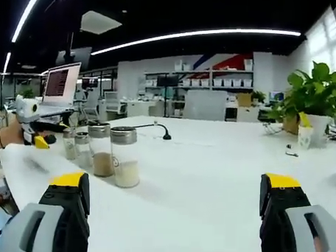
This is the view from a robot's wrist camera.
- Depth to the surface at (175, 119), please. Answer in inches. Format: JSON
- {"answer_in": 47.6}
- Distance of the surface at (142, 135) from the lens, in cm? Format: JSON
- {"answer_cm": 71.9}
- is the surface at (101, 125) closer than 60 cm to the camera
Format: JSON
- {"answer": true}
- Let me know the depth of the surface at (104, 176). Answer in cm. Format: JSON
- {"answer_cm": 33.9}
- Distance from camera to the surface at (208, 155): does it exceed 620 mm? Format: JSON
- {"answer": false}
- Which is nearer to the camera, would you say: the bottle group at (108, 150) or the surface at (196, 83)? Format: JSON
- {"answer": "bottle group at (108, 150)"}
